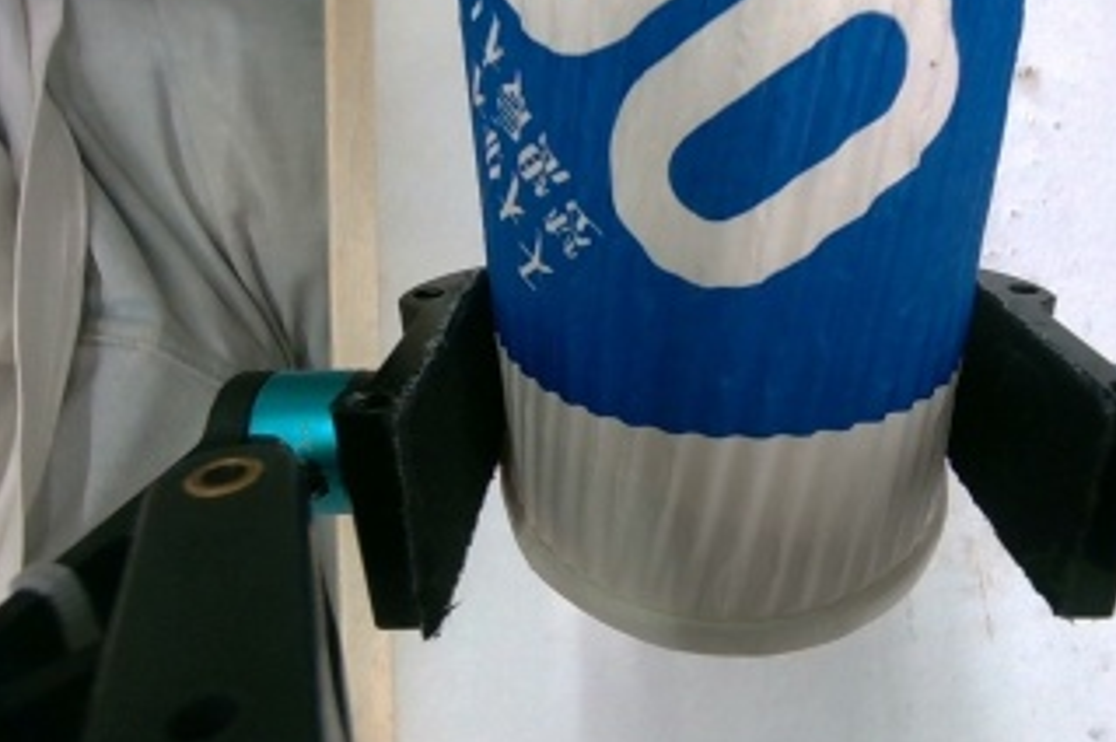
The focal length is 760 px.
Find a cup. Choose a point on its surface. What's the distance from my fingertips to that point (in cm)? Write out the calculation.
Where the fingertips would meet: pixel (718, 407), depth ≈ 11.2 cm
Cup: pixel (736, 99), depth ≈ 6.5 cm
Ahead = object depth - fingertip depth = 6.5 - 11.2 = -4.7 cm
Right of the fingertips ≈ -0.2 cm
Down from the fingertips ≈ -2.9 cm
Distance = √(ahead² + right² + down²) = √((-4.7)² + (-0.2)² + (-2.9)²) = 5.5 cm
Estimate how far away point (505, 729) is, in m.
0.20
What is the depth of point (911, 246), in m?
0.07
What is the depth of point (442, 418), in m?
0.09
